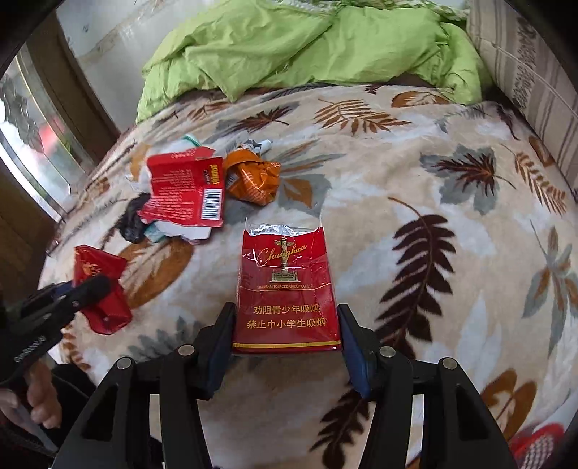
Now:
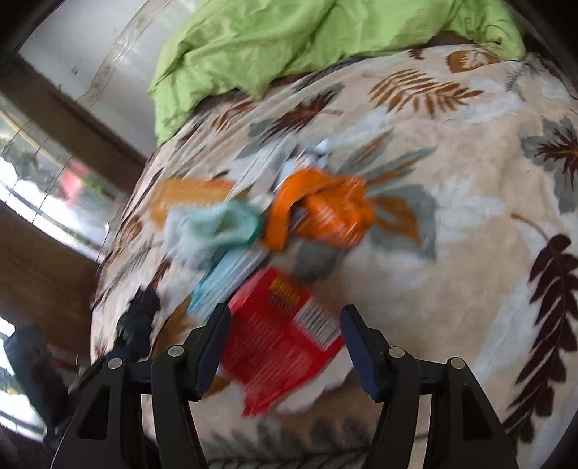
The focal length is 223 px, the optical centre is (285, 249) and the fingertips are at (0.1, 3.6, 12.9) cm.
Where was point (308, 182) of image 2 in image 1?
[242, 156]
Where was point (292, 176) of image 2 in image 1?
[235, 151]
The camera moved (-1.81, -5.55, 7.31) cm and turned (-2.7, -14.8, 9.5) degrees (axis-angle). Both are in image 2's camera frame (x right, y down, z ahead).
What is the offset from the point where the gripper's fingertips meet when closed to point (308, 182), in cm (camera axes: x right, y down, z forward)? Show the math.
Match in image 1: (242, 156)
Lens distortion: too large to triangulate
Depth by eye ≈ 12.5 cm
Right of the camera = (x - centre x) × depth / focal length = (308 - 285) × 12.5 / 223 = 1.3 cm
Down from the camera = (y - centre y) × depth / focal length = (182 - 249) × 12.5 / 223 = -3.8 cm
From the fingertips = (right, down, depth) - fingertips = (1.3, -3.8, 12.5) - (0.1, 3.6, 12.9) = (1.2, -7.4, -0.4) cm
Would the fingertips close on that exact spot? no
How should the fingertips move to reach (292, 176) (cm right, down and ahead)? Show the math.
Match in image 1: (235, 151)
Lens distortion: too large to triangulate
Depth by eye ≈ 12.9 cm
Right of the camera ≈ 0.5 cm
Down from the camera ≈ -4.4 cm
From the fingertips = (right, down, depth) - fingertips = (0.5, -4.4, 12.9) - (0.1, 3.6, 12.9) = (0.4, -8.0, 0.0) cm
Would the fingertips close on that exact spot? no
